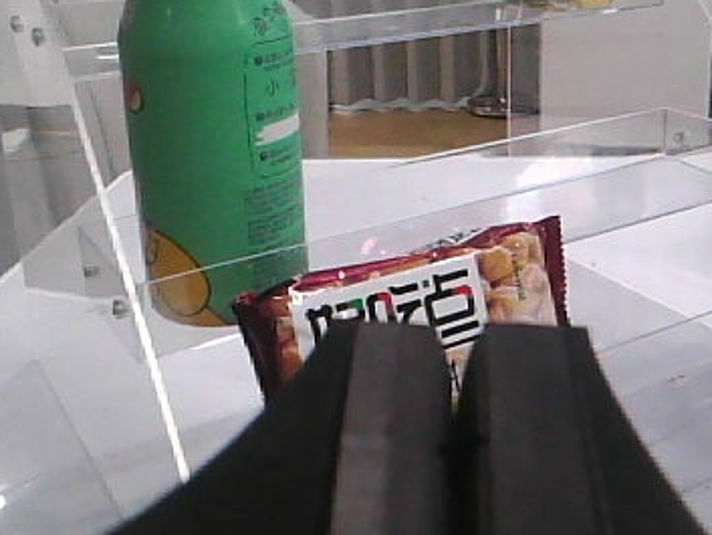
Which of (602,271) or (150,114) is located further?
(602,271)

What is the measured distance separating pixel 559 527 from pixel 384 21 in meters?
0.427

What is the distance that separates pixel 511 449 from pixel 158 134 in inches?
11.98

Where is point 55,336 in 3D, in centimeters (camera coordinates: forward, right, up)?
(64.1, -18.3, -4.0)

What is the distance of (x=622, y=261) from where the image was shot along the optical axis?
0.693 meters

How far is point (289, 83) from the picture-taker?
1.246ft

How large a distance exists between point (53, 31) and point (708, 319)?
0.411 meters

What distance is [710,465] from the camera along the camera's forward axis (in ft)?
1.522

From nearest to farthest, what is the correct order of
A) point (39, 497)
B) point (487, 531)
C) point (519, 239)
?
point (487, 531), point (519, 239), point (39, 497)

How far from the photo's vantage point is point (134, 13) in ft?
1.198

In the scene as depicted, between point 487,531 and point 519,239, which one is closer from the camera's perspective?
point 487,531

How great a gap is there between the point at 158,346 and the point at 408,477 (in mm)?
317

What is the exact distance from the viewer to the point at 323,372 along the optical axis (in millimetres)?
106

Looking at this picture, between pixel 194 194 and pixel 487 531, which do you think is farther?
pixel 194 194

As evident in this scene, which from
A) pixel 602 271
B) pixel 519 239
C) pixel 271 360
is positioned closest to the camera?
pixel 271 360

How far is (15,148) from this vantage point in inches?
21.23

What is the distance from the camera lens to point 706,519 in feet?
1.402

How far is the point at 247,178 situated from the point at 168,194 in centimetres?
3.0

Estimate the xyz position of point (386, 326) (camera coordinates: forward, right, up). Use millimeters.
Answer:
(115, 4, -7)

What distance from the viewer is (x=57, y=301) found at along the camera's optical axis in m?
0.690

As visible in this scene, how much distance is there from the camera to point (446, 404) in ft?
0.337

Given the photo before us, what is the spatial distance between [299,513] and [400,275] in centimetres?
29.6

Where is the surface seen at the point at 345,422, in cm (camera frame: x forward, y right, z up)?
(9.5, -0.1, -1.4)
